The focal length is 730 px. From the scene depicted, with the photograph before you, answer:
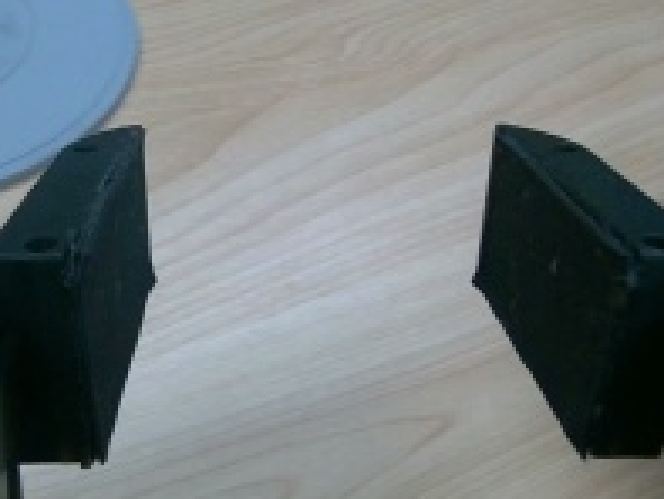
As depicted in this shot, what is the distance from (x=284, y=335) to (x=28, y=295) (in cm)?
14.5

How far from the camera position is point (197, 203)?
24.0 cm

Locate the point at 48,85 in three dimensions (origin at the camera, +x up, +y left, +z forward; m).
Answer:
(0.059, 0.102, 0.253)

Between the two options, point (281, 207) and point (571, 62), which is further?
point (571, 62)

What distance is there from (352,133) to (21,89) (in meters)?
0.12

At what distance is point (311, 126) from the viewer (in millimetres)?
270

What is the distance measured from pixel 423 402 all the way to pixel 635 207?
0.442ft

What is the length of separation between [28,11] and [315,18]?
11.7 cm

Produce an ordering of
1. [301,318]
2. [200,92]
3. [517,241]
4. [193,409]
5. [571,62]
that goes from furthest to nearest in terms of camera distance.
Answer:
[571,62]
[200,92]
[301,318]
[193,409]
[517,241]

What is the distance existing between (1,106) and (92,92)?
3.1 centimetres

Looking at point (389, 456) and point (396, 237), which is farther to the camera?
point (396, 237)

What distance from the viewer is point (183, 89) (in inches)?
10.63

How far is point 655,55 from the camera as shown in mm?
335

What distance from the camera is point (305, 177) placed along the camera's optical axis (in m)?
0.26

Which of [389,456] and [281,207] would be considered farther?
[281,207]

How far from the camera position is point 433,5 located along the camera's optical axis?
0.33 metres

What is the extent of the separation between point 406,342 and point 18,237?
0.16 m

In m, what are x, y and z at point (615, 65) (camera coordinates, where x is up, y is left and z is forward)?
(0.081, -0.123, 0.325)

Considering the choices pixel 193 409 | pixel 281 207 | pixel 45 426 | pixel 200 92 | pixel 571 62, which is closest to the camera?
pixel 45 426

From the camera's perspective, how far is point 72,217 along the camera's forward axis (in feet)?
0.27

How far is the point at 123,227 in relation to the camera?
3.78 inches

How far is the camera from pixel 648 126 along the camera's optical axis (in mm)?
305

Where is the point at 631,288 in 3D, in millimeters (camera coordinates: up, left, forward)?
(-4, -31, 80)
